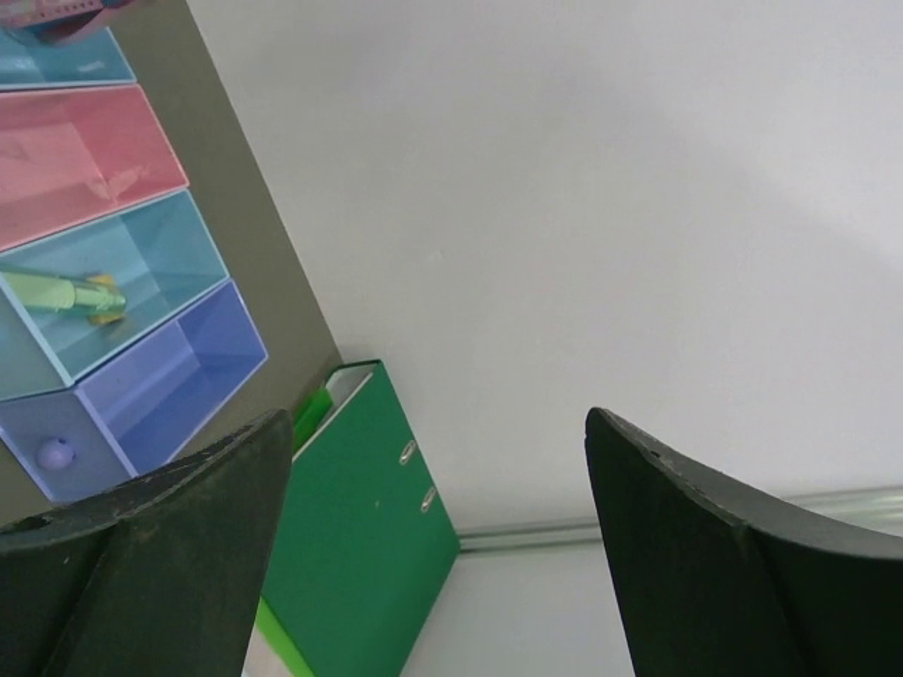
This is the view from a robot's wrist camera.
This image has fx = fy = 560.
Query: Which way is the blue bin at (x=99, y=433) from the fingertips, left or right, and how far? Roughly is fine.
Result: left by 19 cm
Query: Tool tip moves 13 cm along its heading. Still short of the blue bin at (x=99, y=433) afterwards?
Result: nope
